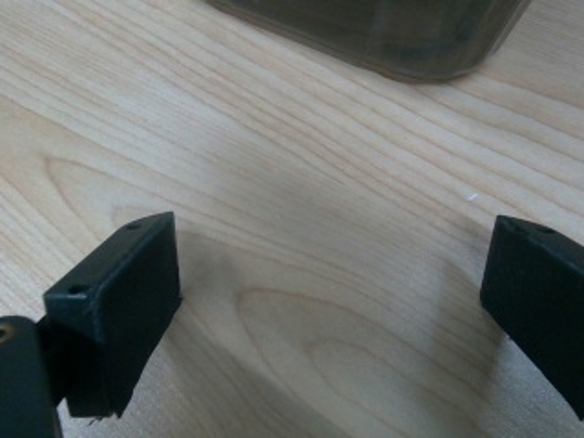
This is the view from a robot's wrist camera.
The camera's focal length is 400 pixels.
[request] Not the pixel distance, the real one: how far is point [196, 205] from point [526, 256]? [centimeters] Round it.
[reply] 8 centimetres
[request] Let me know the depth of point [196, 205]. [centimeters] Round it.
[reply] 11 centimetres
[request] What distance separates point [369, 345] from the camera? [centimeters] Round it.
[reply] 10 centimetres
